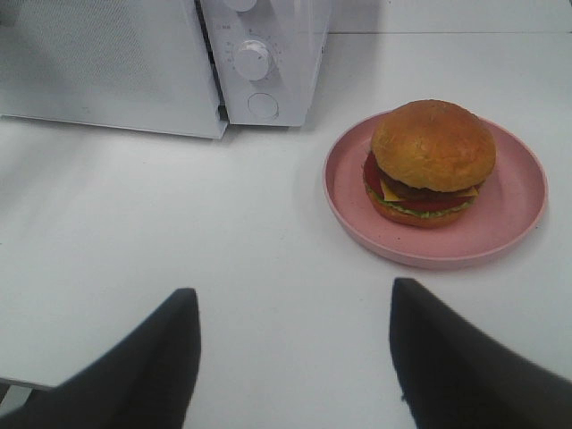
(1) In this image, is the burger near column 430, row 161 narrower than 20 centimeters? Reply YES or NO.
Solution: YES
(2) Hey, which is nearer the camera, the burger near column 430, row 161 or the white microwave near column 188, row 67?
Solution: Closer: the burger
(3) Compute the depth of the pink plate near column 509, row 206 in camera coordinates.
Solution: Looks like 42.6 centimeters.
